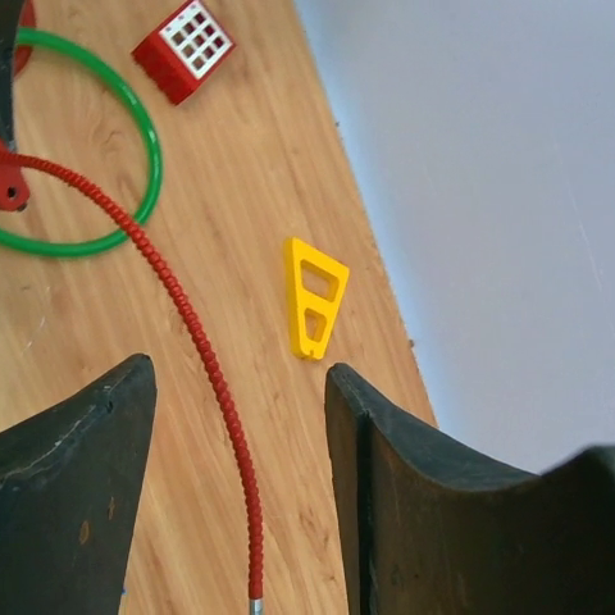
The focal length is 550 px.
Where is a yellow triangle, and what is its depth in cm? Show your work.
Pixel: (311, 308)
Endpoints: (316, 249), (321, 358)
Span in pixels = √((321 − 316)² + (358 − 249)²) = 109 px
Real span ≈ 12.2 cm
Distance from the camera = focal length × real span / span in pixels = 550 × 12.2 / 109 = 61.6 cm
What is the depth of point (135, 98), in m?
0.496
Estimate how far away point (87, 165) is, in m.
0.466
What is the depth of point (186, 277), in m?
0.515
